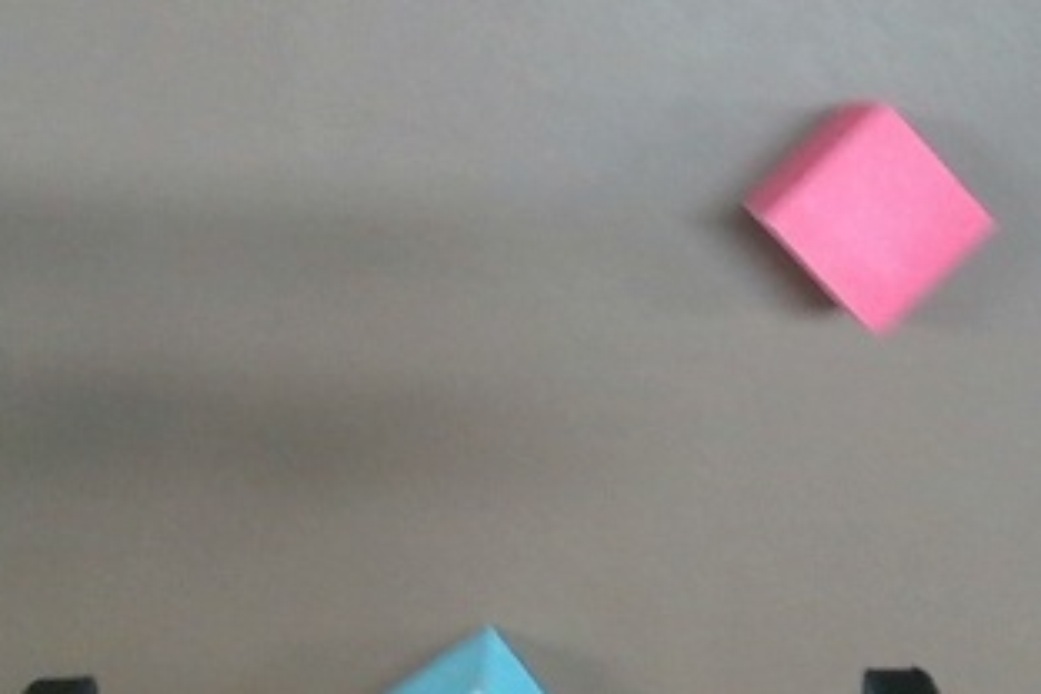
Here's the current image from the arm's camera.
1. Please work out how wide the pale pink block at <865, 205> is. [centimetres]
About 6.9 centimetres
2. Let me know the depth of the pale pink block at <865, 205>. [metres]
About 0.459 metres
